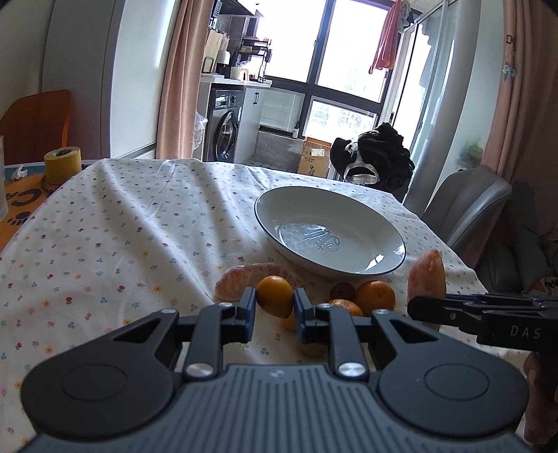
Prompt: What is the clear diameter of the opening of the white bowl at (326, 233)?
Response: 19.5 cm

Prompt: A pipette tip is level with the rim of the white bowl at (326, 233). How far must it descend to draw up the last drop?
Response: 3.3 cm

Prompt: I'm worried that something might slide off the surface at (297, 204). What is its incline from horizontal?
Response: 33°

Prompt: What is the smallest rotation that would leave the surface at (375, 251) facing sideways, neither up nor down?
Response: 58°

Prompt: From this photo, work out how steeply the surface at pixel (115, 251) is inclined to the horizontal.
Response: 0°

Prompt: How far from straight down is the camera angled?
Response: 59°

